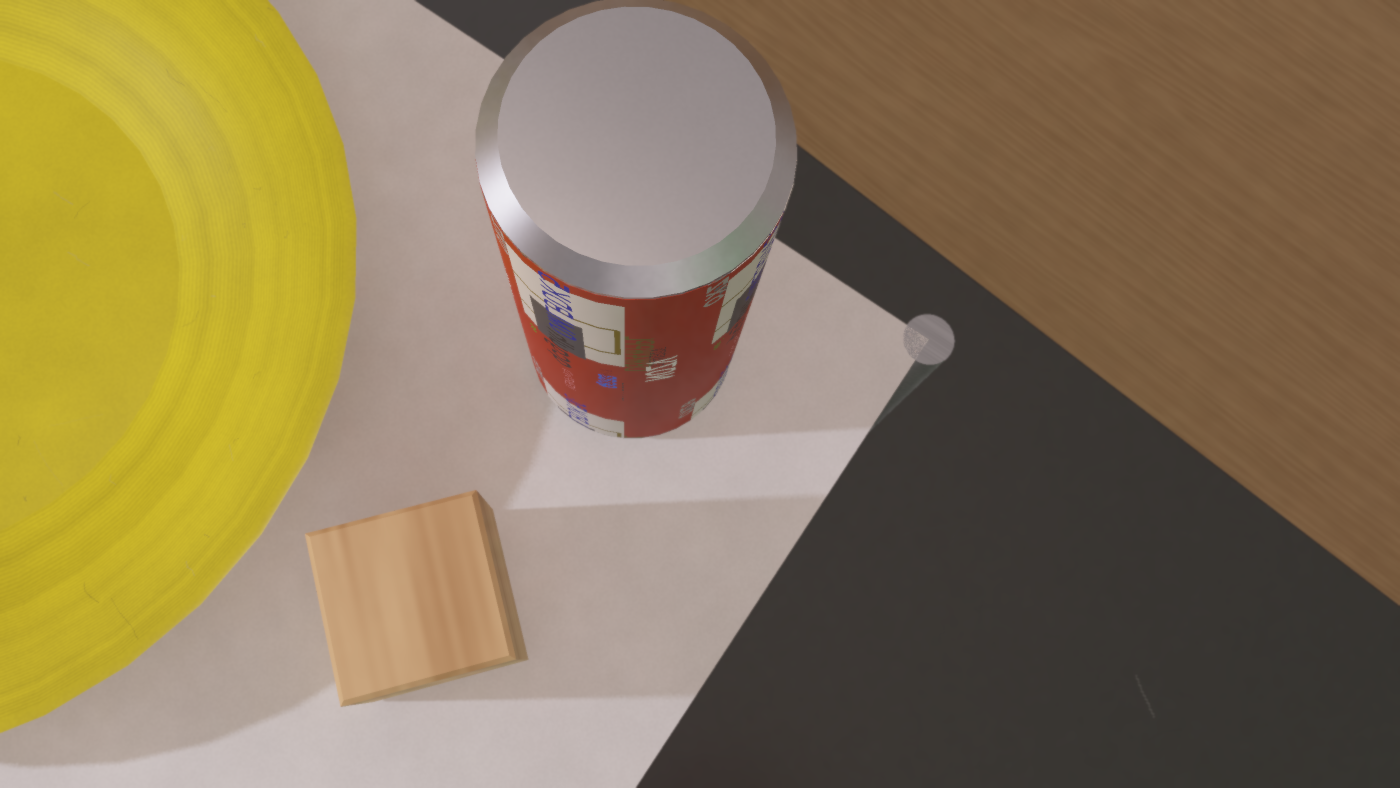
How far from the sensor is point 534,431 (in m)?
0.323

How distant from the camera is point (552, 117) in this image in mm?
198

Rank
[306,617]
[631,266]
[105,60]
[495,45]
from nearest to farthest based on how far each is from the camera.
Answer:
[631,266] → [306,617] → [105,60] → [495,45]

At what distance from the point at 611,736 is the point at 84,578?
0.133 metres

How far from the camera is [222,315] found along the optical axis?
0.316 metres

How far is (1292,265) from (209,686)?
1504 mm

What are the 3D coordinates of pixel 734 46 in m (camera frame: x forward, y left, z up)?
(0.203, -0.006, 0.057)

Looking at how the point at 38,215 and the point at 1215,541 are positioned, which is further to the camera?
the point at 1215,541

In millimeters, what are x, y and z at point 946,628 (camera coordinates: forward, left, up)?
(530, -106, -101)

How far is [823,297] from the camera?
0.335 metres

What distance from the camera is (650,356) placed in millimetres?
235

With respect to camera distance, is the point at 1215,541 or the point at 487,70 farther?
the point at 1215,541

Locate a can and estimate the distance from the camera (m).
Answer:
(634, 203), 0.196 m

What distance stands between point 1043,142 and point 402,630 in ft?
4.614

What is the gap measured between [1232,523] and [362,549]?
416mm

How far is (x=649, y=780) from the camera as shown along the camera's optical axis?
20.06 inches

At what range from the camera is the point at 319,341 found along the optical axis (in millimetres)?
302

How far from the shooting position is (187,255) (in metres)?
0.322
